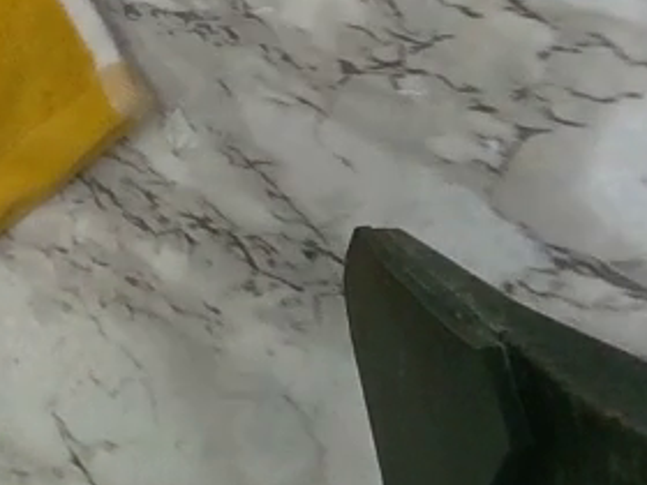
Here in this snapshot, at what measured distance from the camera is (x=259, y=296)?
0.804ft

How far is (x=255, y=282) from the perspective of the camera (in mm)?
245

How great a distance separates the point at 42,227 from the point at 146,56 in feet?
0.168

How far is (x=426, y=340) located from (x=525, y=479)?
2.7cm

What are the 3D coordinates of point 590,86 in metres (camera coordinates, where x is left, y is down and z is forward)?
(-0.057, -0.035, 0.231)

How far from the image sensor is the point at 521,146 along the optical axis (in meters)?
0.235

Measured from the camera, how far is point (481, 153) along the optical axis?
0.236 meters

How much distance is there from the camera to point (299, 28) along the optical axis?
0.772ft

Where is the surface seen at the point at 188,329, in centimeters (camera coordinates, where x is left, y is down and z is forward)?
(3.4, 2.1, 24.8)

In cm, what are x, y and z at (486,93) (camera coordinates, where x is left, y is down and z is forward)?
(-3.5, -3.4, 23.3)

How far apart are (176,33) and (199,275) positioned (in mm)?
59

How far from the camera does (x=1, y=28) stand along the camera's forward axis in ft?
0.766

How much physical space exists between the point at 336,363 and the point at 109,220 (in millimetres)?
64

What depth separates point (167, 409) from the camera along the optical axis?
251 mm

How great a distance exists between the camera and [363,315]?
15.0 centimetres

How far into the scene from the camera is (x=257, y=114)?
0.239 meters

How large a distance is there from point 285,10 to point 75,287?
87 mm

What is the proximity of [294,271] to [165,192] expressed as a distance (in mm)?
36
